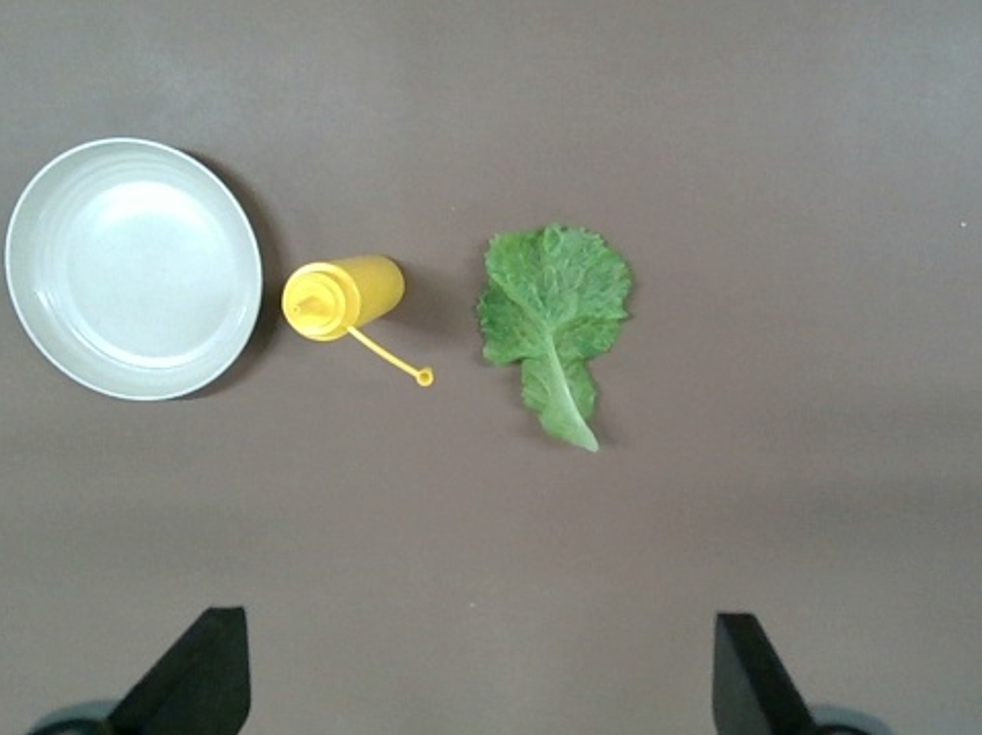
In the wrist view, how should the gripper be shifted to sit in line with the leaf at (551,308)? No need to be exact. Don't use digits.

right: twenty-two millimetres, up: thirty-four millimetres

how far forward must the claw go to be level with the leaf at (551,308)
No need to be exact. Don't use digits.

four hundred thirty-six millimetres

